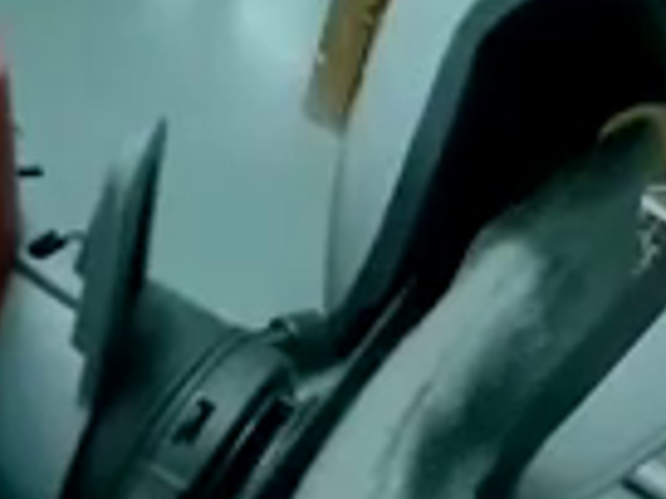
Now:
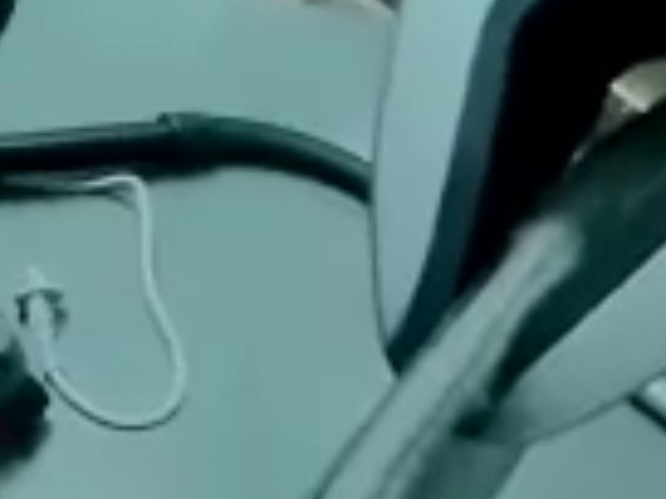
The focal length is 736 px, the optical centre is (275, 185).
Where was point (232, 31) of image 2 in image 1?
[316, 203]
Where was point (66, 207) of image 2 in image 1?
hidden
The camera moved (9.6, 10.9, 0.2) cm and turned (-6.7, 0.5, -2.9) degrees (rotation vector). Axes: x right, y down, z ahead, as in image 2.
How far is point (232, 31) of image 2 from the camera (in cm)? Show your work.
In image 1: (316, 203)
Lens distortion: small
With the camera's turn undone = (316, 203) rotated by (6.7, -0.5, 2.9) degrees = (311, 119)
Parallax in y = 119 - 31 = 88 px
Pixels from centre = 119 - 185 = -66 px
Depth = (focal length * move down - pixels from centre * move ahead) / parallax = (736 * 10.9 - (-66) * 0.2) / 88 = (8022.4 - (-13.2)) / 88 = 8035.6 / 88 = 91.3 cm
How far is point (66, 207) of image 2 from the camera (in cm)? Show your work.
In image 1: hidden, so can't triangulate
Estimated depth ≈ 60.0 cm
